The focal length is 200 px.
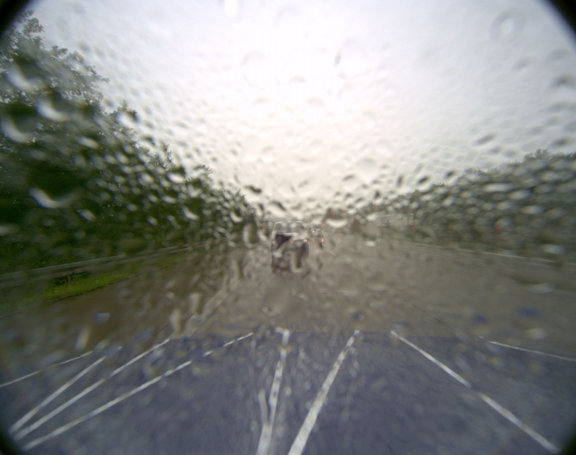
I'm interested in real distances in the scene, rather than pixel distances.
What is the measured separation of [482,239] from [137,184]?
21.1 m

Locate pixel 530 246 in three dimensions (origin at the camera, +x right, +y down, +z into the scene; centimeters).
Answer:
(1105, 75, 925)

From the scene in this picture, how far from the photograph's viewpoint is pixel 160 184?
16455mm

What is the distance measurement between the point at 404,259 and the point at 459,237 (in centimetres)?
695

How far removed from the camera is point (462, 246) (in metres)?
12.6

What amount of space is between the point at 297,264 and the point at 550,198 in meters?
44.7

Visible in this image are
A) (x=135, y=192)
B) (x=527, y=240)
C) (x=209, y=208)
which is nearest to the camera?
(x=527, y=240)

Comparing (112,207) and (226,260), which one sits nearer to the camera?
(226,260)

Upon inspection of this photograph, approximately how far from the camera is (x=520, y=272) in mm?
6515

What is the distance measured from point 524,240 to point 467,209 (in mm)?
39678

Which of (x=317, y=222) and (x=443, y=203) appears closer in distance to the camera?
(x=317, y=222)

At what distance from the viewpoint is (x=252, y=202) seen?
47995 mm

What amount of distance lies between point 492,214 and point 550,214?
30.7 feet

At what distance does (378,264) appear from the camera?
840cm

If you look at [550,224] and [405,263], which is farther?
[550,224]

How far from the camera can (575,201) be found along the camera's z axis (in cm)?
2629

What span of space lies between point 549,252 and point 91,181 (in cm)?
2076

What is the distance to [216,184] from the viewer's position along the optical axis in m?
21.8

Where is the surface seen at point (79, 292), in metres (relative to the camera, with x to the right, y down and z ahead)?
(-5.54, 1.66, 5.36)

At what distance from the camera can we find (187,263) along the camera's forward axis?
10.4 metres

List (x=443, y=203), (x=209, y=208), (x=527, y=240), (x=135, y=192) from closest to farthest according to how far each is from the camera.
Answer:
(x=527, y=240)
(x=135, y=192)
(x=209, y=208)
(x=443, y=203)

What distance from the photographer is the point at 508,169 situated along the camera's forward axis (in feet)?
116

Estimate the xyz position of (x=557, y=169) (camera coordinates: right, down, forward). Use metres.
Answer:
(38.62, -8.65, 29.08)
